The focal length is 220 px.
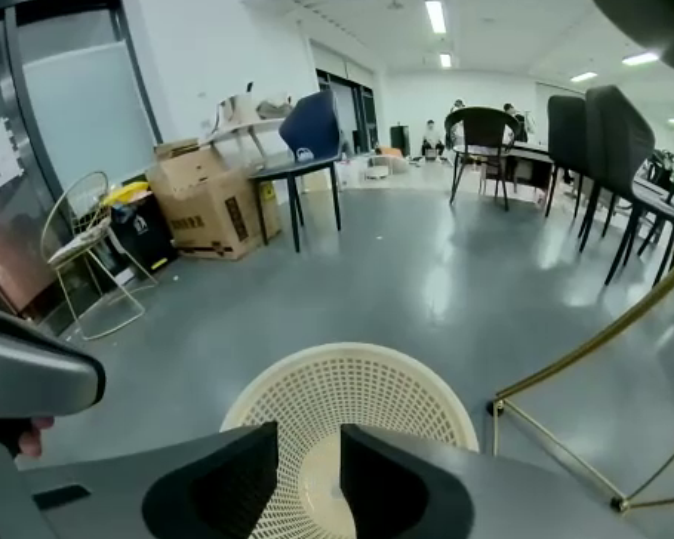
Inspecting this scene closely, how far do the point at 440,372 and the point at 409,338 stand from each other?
13.9cm

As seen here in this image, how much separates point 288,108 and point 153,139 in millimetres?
1224

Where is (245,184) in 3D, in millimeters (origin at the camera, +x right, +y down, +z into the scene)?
(-523, -515, 1238)

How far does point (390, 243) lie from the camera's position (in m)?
1.194

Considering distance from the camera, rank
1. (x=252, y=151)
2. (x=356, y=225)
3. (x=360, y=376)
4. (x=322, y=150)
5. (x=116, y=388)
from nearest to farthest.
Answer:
(x=360, y=376), (x=116, y=388), (x=322, y=150), (x=356, y=225), (x=252, y=151)

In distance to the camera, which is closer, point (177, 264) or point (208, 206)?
point (208, 206)

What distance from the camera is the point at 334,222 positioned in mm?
1598

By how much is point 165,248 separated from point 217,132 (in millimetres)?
928

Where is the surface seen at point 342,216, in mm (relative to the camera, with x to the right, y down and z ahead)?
(47, -393, 1687)

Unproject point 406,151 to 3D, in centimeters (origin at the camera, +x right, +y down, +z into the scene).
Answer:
(215.9, -363.9, 664.3)

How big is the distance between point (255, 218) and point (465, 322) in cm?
123.2

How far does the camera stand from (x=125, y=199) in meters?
1.113

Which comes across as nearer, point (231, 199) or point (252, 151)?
point (231, 199)

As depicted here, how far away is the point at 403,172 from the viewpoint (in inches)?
195.63

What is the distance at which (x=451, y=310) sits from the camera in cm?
71.5

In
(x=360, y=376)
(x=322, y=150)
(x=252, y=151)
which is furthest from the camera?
(x=252, y=151)

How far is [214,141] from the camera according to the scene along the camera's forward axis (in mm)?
1427

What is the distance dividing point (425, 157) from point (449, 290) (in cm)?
716.5

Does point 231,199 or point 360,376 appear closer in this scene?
point 360,376

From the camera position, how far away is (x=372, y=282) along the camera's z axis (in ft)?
2.960

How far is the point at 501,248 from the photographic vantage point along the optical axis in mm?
1052

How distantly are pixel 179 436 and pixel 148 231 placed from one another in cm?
149.5

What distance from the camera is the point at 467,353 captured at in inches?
22.03
